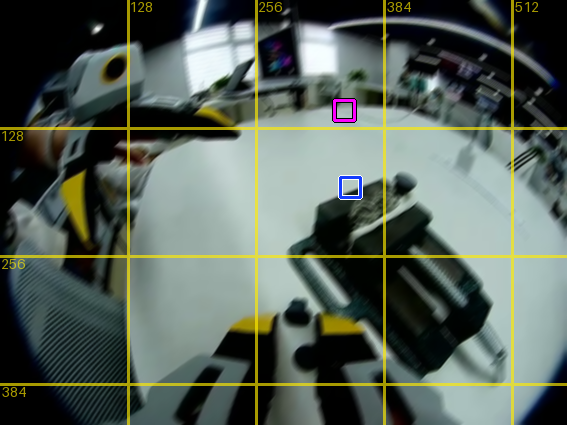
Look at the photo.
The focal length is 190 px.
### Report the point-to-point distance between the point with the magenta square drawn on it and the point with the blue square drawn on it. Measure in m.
It comes to 0.558 m.

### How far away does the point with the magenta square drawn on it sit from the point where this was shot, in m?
It's about 0.608 m away.

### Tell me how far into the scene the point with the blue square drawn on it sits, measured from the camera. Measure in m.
The depth is 0.233 m.

